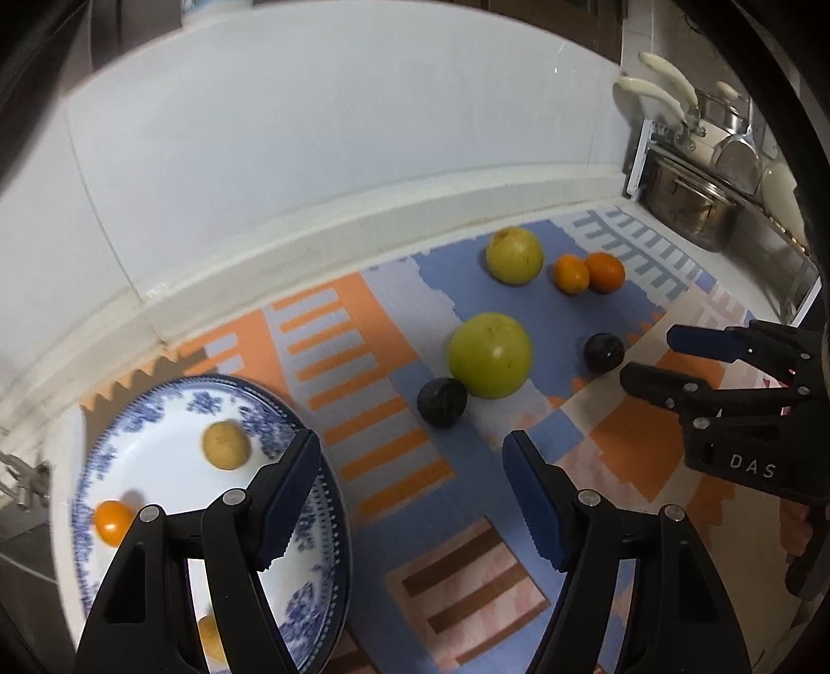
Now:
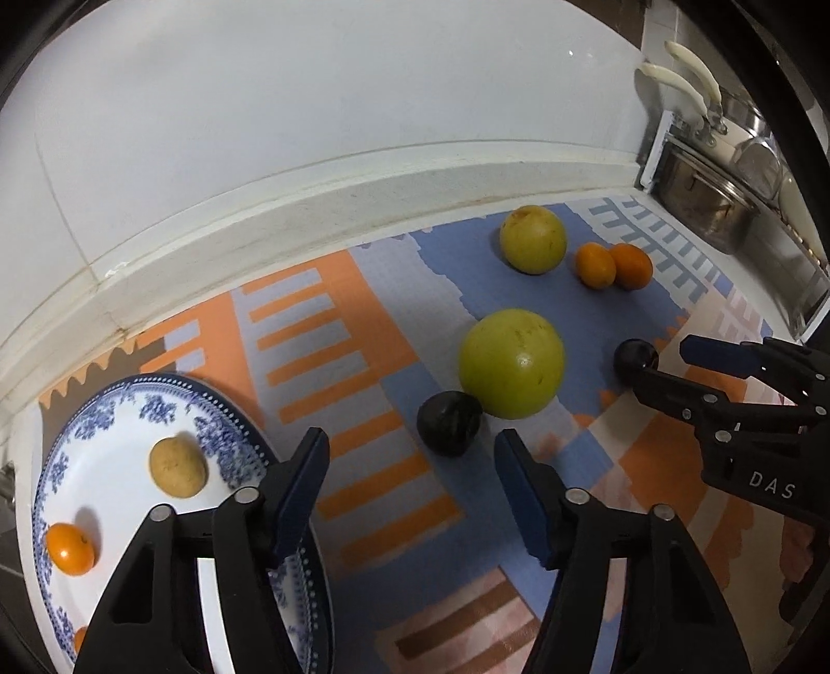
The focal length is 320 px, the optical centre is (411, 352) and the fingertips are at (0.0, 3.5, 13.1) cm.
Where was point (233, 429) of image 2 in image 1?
[273, 413]
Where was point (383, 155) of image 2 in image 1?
[385, 189]
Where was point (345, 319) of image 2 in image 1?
[359, 328]
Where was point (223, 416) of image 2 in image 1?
[265, 404]
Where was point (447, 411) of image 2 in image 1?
[438, 393]
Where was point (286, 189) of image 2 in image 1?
[304, 222]
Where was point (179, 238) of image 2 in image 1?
[215, 264]
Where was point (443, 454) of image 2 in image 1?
[438, 427]
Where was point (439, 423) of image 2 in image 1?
[433, 403]
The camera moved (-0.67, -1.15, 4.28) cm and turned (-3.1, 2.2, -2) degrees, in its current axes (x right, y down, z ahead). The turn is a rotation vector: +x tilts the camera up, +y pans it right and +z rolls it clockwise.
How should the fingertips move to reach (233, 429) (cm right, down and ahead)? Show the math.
Same point in image 1: (273, 413)
Lens distortion: too large to triangulate
Estimated depth ≈ 12.5 cm
Right of the camera ≈ -8.1 cm
Down from the camera ≈ 3.5 cm
Offset = (right, down, depth) − fingertips = (-8.1, 3.5, 12.5) − (0.0, 3.5, 13.1) = (-8.1, 0.0, -0.6) cm
Is that point where the fingertips would close? no
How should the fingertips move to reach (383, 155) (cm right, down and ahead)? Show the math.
Same point in image 1: (385, 189)
Lens distortion: too large to triangulate
Estimated depth ≈ 21.5 cm
Right of the camera ≈ -2.2 cm
Down from the camera ≈ -15.4 cm
Offset = (right, down, depth) − fingertips = (-2.2, -15.4, 21.5) − (0.0, 3.5, 13.1) = (-2.2, -18.9, 8.4) cm
Is that point where the fingertips would close? no
